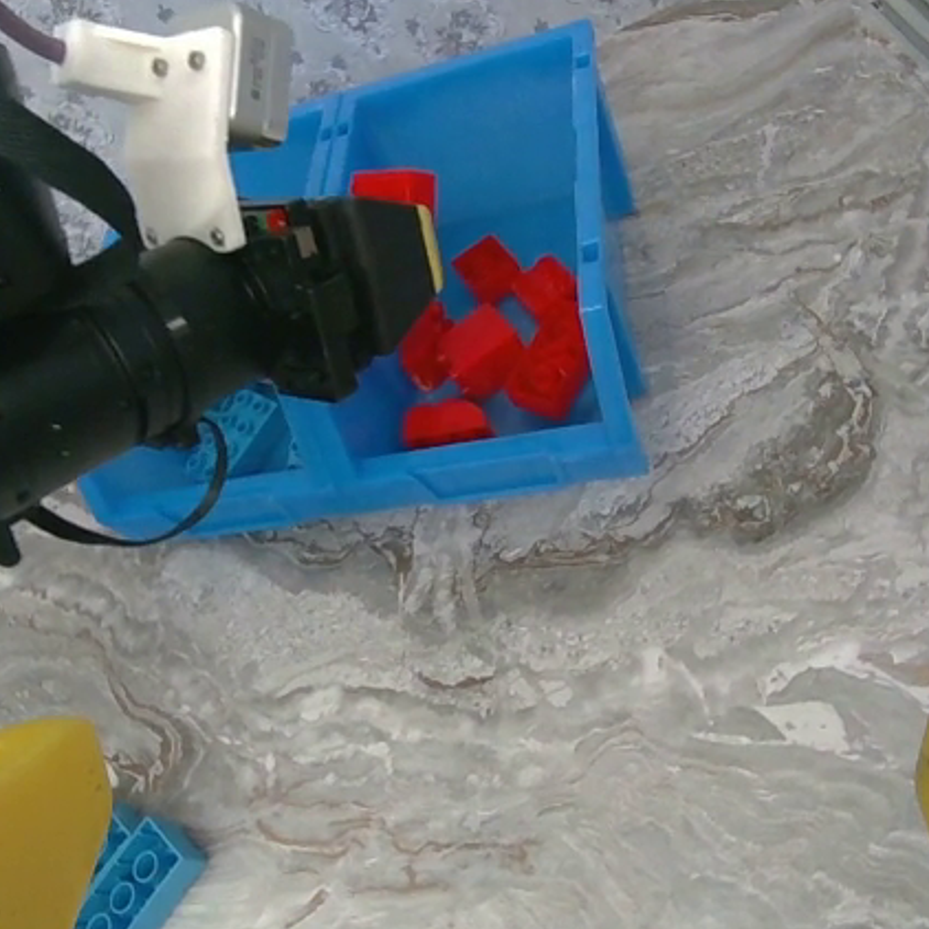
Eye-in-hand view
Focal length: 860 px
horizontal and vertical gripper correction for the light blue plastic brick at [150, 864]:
left by 17 centimeters, down by 29 centimeters
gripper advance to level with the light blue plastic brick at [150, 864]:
21 centimeters
